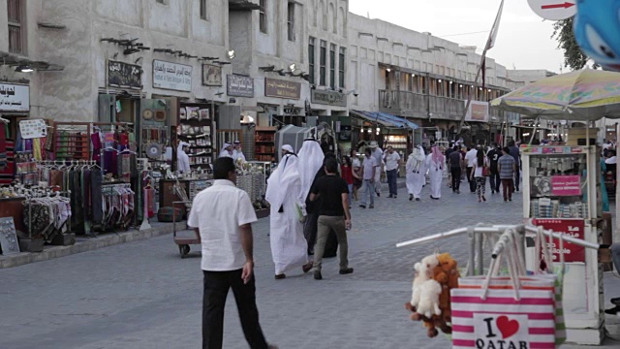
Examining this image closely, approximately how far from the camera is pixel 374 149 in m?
33.3

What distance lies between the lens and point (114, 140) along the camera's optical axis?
20453 millimetres

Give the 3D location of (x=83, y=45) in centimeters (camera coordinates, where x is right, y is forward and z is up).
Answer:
(-594, 2575, 340)

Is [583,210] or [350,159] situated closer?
[583,210]

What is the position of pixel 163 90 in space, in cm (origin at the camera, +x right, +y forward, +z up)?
(-451, 3012, 257)

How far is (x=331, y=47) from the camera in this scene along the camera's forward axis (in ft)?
159

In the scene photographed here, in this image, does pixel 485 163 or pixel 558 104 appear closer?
pixel 558 104

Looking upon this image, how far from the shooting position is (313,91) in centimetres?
4488

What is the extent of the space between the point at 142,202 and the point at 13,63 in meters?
4.87

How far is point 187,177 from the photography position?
24094 mm

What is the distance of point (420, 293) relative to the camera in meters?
5.45

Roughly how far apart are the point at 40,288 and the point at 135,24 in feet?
52.0

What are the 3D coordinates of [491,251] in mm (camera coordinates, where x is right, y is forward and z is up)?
(1069, 5773, -453)

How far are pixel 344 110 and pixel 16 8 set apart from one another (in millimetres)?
27496

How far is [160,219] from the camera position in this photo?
23266 millimetres

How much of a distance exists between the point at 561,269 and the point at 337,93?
141ft

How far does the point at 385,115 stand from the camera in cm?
5341

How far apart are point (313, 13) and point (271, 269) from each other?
3179 centimetres

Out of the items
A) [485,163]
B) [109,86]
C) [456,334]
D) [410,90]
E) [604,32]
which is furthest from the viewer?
[410,90]

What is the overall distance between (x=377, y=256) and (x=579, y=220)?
7273 mm

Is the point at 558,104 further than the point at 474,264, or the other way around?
the point at 558,104

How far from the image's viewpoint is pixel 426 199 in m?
33.4

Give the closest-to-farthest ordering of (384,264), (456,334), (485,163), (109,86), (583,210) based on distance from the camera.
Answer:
(456,334) < (583,210) < (384,264) < (109,86) < (485,163)
